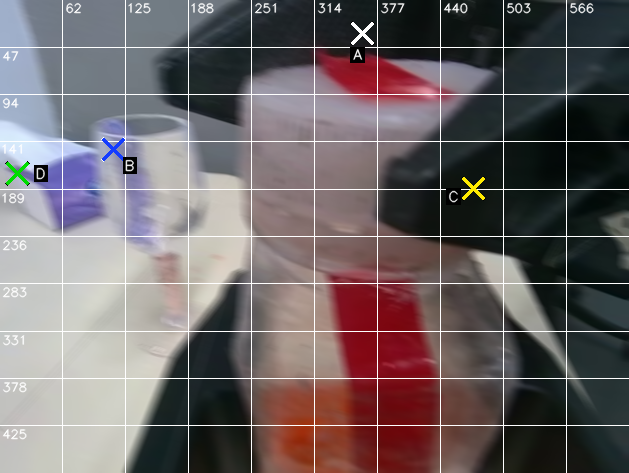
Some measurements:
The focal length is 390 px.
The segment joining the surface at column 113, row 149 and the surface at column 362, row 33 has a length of 20.4 centimetres.
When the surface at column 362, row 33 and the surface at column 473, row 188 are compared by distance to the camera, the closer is the surface at column 473, row 188.
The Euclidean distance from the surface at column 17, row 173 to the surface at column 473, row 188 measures 58.4 centimetres.
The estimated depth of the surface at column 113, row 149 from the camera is 23.2 centimetres.
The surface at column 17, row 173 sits 47.6 centimetres from the camera.
